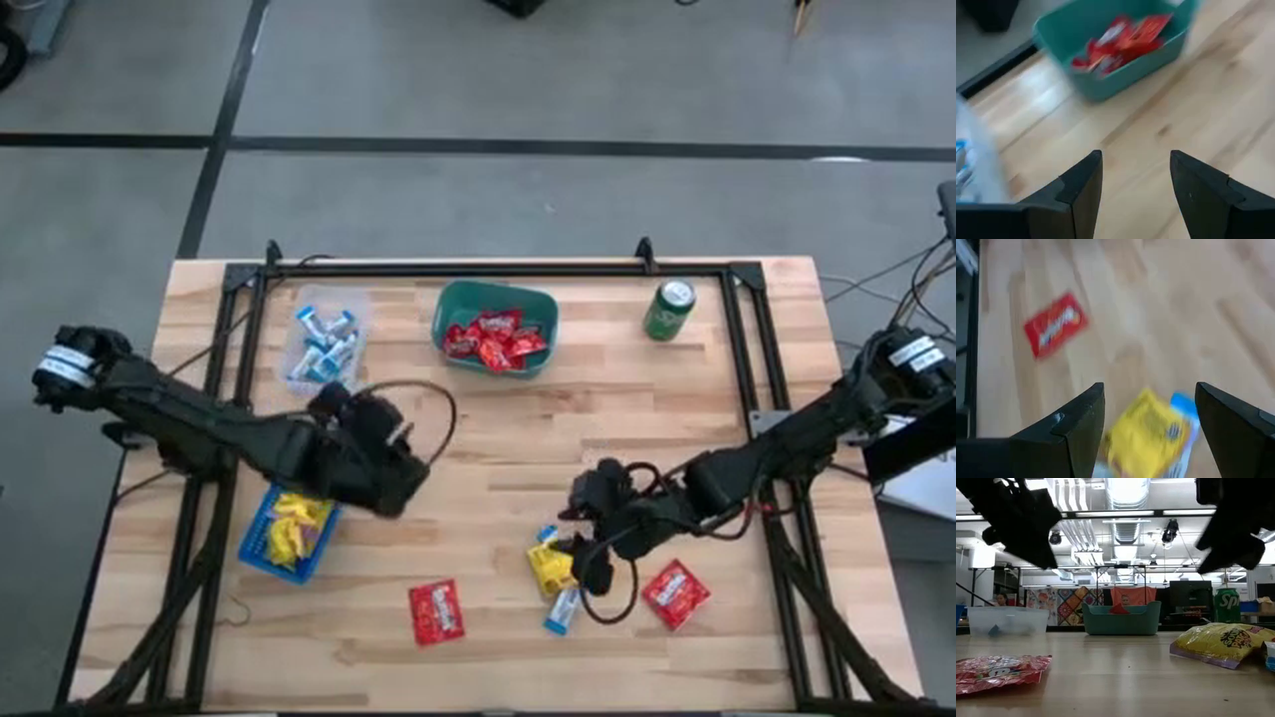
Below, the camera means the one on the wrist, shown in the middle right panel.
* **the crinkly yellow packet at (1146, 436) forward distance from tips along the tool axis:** 4.0cm
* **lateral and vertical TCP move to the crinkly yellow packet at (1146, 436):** 0.2cm to the left and 6.1cm down
